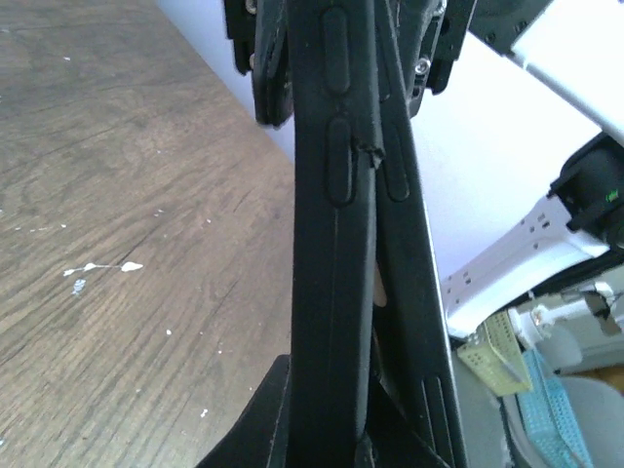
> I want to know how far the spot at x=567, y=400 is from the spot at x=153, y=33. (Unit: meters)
1.334 m
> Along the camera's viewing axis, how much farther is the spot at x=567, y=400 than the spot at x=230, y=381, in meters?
0.704 m
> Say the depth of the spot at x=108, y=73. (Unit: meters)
0.452 m
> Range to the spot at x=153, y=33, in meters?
0.567 m
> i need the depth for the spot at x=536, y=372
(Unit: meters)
1.071 m
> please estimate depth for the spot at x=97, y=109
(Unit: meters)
0.411 m
